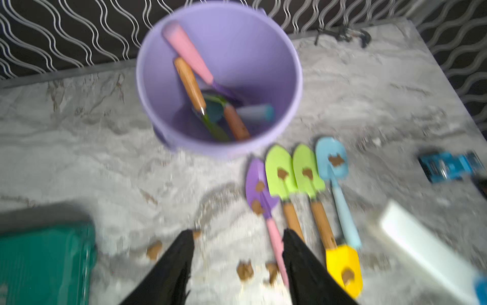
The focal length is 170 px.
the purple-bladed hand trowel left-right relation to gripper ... Right
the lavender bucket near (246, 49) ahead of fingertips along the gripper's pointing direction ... 259 mm
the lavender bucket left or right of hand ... Right
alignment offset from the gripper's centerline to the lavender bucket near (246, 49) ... 11 mm right / 92 mm up
